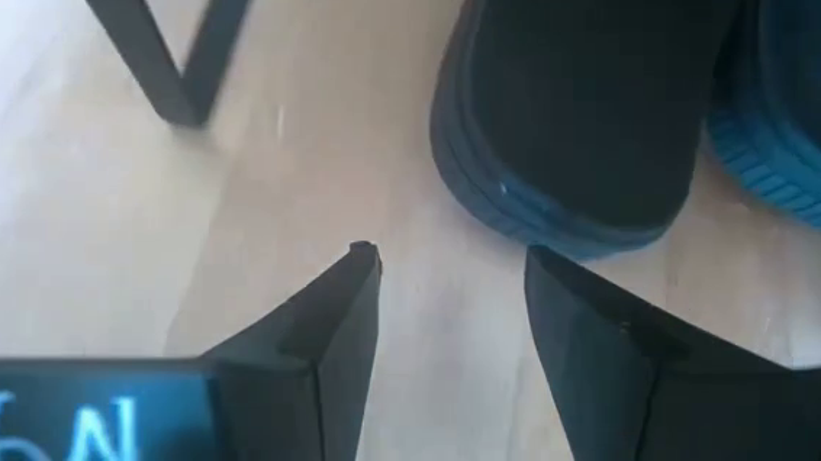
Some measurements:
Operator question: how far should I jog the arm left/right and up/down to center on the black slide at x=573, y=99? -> Right by 0.04 m, then up by 0.04 m
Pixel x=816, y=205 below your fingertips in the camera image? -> No
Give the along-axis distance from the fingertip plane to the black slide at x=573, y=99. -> 0.04 m
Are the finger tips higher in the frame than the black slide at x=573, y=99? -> No
